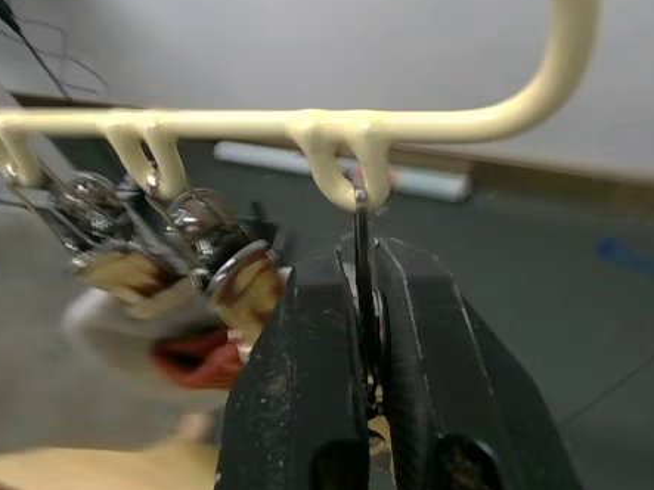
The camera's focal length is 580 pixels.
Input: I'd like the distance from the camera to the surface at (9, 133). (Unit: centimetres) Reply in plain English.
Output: Seen from the camera, the surface at (9, 133) lies at a depth of 13.9 cm.
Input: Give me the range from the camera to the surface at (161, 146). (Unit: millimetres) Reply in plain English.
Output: In camera coordinates, the surface at (161, 146) has a depth of 113 mm.
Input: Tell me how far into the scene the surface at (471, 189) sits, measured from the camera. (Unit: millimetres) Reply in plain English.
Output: The surface at (471, 189) has a depth from the camera of 1125 mm.
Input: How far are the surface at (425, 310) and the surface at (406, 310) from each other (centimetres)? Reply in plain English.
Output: distance from the surface at (425, 310) to the surface at (406, 310) is roughly 0.3 cm
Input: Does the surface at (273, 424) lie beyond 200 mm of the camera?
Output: Nope
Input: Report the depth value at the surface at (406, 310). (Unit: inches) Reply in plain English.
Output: In camera coordinates, the surface at (406, 310) has a depth of 3.0 in.
